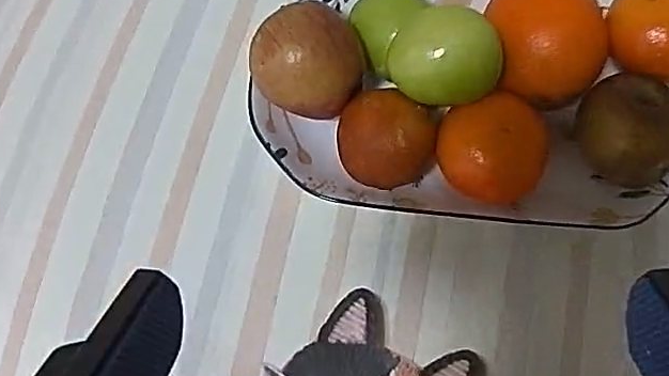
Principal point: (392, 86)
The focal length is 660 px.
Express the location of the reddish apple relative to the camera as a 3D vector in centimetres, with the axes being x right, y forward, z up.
(-4.9, 34.0, 2.0)
